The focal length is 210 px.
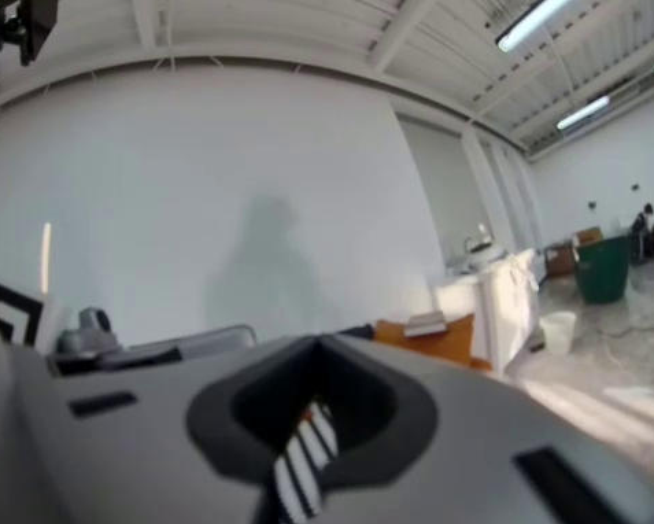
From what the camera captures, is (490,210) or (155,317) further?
(490,210)

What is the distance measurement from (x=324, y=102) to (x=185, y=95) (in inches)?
43.08

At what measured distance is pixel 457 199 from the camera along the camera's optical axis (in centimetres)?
217.8

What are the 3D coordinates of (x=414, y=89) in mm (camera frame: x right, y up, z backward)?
(1015, 1877, -1751)

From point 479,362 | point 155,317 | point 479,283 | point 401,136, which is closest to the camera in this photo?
point 479,362

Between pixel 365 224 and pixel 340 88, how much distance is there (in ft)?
4.473

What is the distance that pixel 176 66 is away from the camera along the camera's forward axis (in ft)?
3.195

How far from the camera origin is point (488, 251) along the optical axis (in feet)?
4.002

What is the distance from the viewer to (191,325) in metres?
0.897

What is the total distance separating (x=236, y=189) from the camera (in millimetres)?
1071

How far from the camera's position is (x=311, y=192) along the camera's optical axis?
1248mm

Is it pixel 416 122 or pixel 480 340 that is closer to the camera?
pixel 480 340

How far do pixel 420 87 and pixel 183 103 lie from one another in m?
2.330

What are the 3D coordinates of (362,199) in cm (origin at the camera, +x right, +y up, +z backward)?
(25.2, 43.2, -138.6)

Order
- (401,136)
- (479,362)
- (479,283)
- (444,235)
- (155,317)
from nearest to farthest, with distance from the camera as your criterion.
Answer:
(479,362) < (155,317) < (479,283) < (401,136) < (444,235)

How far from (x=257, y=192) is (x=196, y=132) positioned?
1.949ft

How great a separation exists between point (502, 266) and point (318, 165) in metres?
1.362

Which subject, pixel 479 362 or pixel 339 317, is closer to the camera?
pixel 479 362

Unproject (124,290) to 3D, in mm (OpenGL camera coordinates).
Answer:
(-1020, -173, -781)

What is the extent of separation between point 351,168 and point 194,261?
1196mm

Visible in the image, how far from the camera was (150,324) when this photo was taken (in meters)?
0.817

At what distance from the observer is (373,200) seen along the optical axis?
1419 millimetres

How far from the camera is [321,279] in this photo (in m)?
1.188
